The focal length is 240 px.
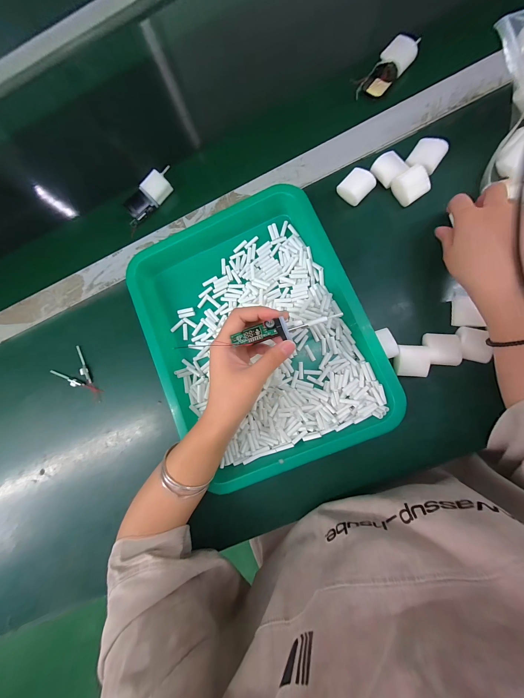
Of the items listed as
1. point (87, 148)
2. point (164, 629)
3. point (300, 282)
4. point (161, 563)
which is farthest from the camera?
point (87, 148)

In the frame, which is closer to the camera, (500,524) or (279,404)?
(500,524)

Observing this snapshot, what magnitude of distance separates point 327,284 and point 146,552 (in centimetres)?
35.4

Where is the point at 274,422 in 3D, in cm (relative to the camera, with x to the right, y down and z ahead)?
(1.5, 9.0, 29.4)

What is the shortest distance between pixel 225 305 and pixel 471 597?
0.34 m

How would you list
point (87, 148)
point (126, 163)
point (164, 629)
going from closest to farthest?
point (164, 629)
point (87, 148)
point (126, 163)

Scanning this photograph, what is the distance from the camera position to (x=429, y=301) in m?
0.31

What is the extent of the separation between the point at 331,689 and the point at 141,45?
1.26 metres

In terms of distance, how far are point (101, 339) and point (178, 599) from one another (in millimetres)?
348

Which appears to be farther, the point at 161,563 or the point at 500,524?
the point at 161,563

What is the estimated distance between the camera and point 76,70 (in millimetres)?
612

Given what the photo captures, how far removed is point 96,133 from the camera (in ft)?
2.61

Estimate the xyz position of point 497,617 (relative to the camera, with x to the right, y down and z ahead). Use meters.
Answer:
(0.140, 0.160, 0.144)

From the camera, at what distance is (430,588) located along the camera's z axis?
17.2 cm

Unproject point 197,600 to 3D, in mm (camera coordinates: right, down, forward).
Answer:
(-62, 240, 231)

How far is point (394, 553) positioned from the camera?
0.640ft

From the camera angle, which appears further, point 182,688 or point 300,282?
point 300,282

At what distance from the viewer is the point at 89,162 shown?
0.82 metres

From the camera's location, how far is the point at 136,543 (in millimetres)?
244

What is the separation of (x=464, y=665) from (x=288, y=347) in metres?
0.21

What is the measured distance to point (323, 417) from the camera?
29.3 centimetres

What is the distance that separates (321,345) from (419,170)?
244 mm

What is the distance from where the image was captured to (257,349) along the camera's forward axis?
26.8 cm
